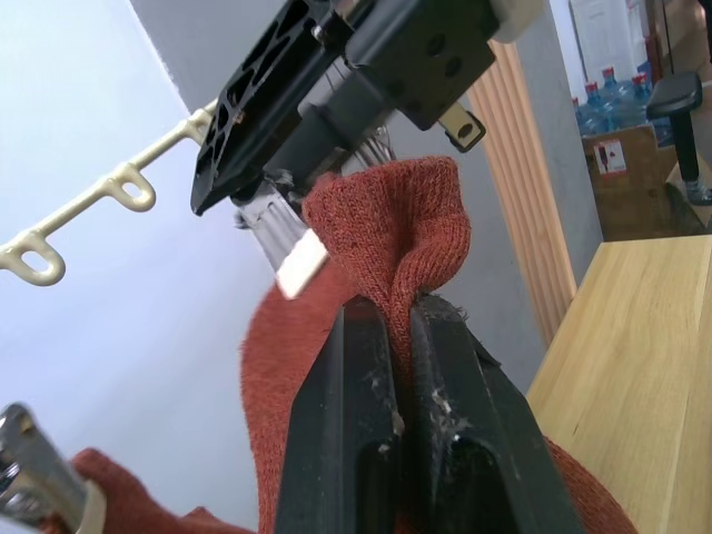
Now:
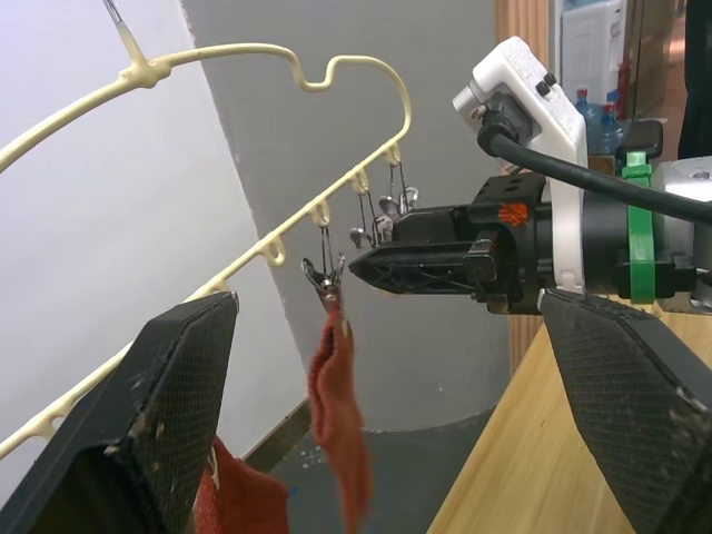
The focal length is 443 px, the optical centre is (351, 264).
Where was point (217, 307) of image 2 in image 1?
on the gripper
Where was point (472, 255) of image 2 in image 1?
moved
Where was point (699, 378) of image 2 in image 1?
on the gripper
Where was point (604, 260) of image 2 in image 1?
moved
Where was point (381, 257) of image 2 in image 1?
moved
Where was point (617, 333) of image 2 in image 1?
on the gripper
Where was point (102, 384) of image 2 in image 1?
on the gripper
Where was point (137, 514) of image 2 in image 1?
on the gripper
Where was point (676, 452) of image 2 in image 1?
on the gripper
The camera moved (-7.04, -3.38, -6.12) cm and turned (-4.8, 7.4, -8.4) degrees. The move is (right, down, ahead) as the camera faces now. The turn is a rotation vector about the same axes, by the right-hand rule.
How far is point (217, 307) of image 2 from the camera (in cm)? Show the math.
Match in image 1: it moves with the camera, so can't triangulate
Estimated depth ~ 9.3 cm
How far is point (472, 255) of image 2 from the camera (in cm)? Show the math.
Match in image 1: it moved, so can't triangulate
Estimated depth ~ 17.9 cm
